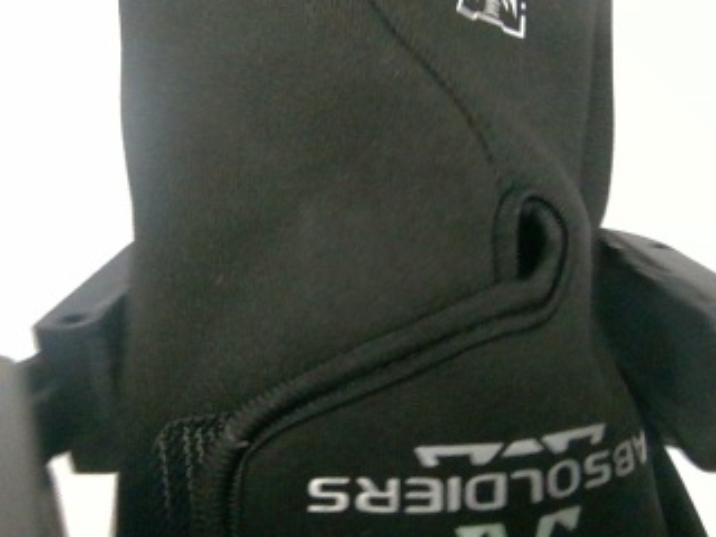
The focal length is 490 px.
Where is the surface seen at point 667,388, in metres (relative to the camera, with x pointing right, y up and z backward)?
(0.053, -0.020, -0.082)

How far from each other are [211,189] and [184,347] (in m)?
0.023

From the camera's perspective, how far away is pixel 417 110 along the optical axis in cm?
6.7

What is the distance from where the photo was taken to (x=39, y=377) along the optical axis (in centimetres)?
7.7

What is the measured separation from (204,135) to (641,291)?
0.253ft

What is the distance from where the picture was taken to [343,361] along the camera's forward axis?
0.063 meters

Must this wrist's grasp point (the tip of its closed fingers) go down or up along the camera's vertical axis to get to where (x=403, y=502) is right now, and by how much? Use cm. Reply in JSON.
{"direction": "down", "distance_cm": 2.8}

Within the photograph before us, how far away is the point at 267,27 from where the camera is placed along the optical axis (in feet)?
0.220

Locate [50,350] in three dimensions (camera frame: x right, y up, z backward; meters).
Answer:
(-0.049, -0.013, -0.077)

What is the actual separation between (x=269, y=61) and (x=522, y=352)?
5.3 centimetres

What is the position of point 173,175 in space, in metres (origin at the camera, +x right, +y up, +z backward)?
(-0.026, 0.013, -0.070)

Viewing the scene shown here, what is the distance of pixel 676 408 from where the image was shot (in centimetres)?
8.0

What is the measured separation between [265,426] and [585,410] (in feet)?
0.147

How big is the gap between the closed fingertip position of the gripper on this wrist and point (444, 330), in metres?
0.048

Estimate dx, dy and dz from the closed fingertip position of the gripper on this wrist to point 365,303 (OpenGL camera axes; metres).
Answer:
(-0.010, -0.003, 0.047)

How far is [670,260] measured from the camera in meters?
0.089

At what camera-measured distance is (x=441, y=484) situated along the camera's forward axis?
2.47 inches

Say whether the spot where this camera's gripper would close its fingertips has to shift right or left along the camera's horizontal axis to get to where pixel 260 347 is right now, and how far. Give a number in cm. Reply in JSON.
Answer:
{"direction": "left", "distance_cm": 2.4}

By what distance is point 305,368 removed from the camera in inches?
2.50

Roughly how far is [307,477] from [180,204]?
4.1 centimetres

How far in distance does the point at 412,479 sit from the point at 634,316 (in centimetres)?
5.2

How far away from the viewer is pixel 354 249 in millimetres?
66
